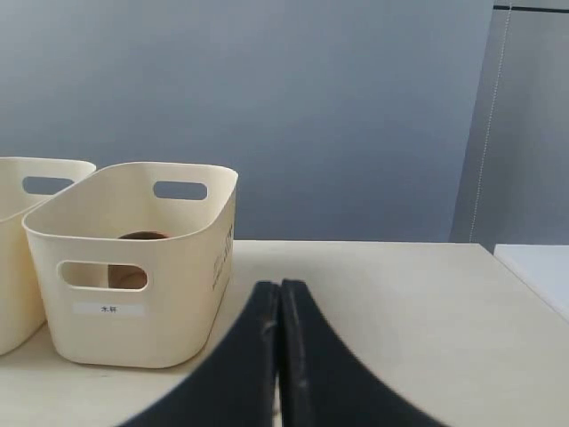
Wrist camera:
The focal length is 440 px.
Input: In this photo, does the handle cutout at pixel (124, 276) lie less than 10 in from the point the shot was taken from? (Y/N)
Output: N
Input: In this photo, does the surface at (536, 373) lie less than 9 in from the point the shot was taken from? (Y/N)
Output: N
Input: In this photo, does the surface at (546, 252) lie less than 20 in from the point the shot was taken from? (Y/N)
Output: N
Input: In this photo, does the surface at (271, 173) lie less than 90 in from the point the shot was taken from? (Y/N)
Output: Y
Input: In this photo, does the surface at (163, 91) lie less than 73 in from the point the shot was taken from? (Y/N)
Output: Y
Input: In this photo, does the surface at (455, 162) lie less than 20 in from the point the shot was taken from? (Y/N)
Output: N
